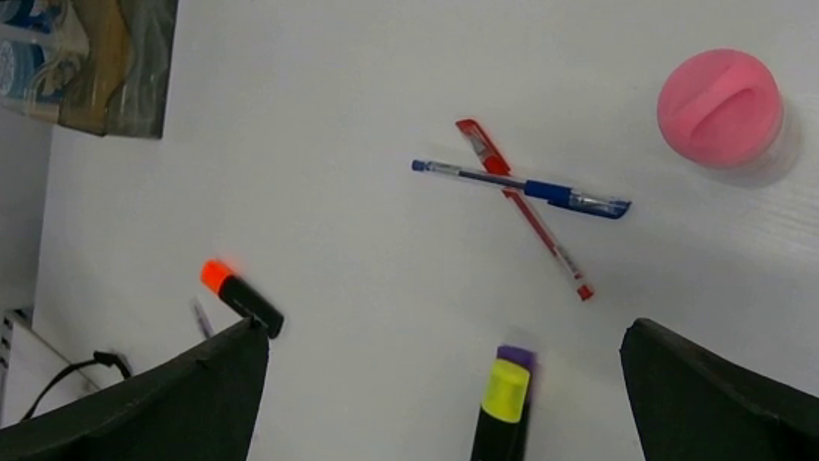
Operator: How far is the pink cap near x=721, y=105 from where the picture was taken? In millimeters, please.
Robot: about 207 mm
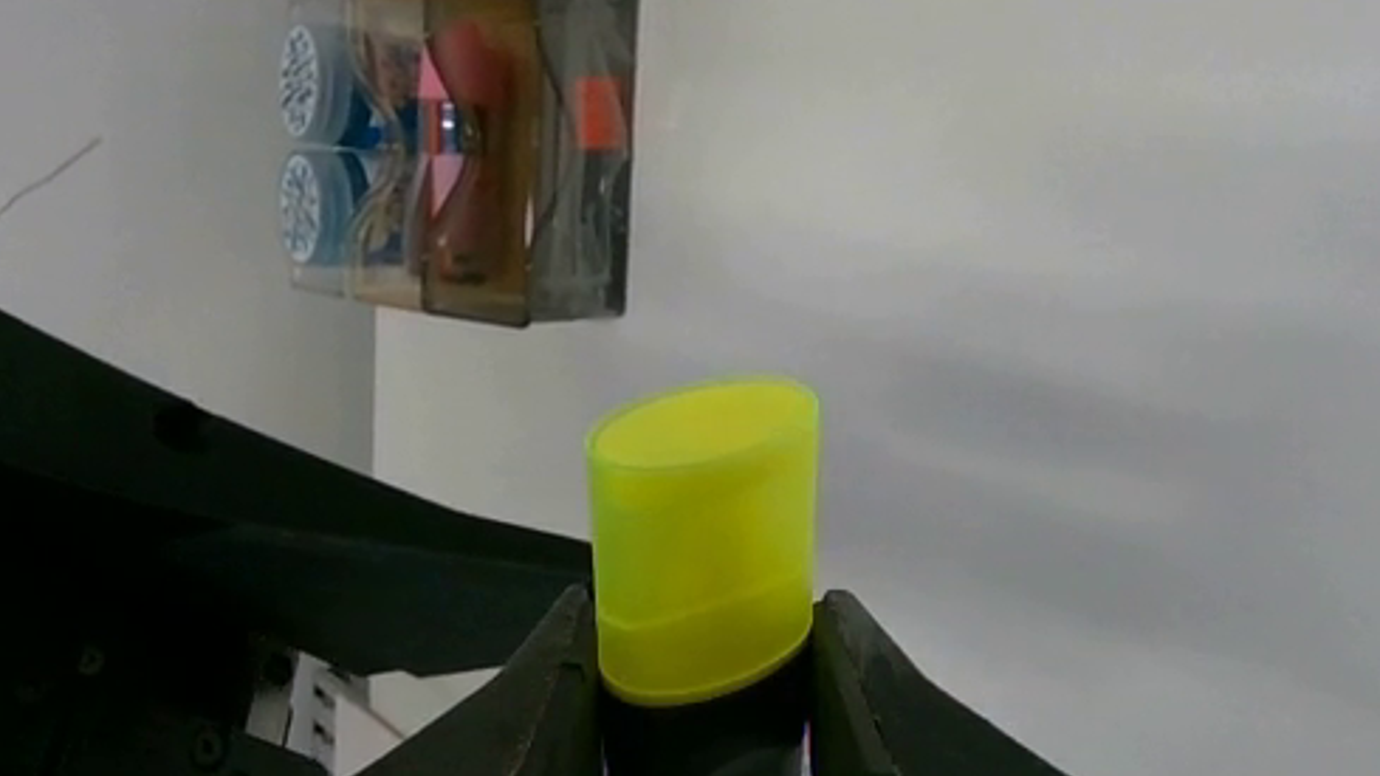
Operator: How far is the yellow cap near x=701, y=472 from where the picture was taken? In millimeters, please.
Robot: about 109 mm
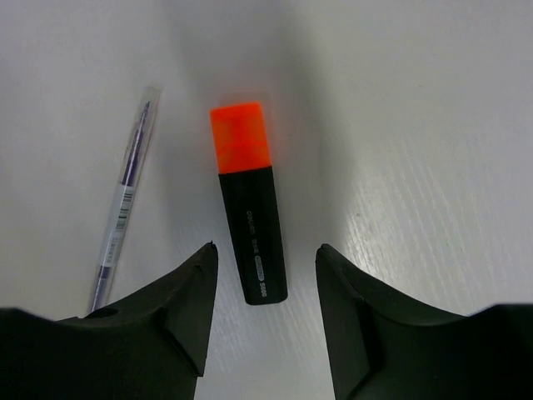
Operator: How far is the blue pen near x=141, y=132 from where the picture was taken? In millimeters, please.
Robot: about 175 mm
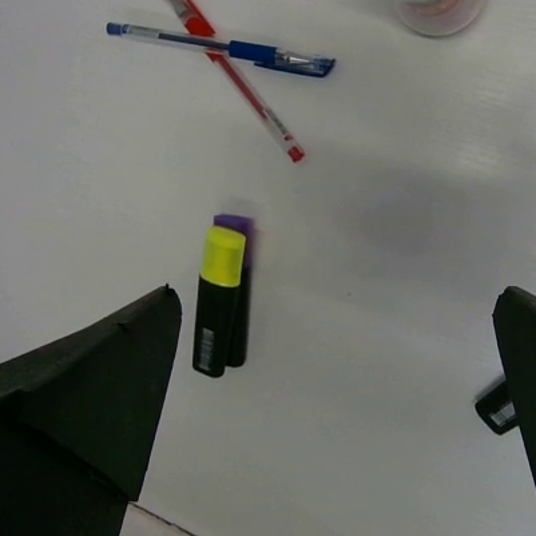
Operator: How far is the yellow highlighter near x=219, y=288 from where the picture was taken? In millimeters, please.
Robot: about 329 mm
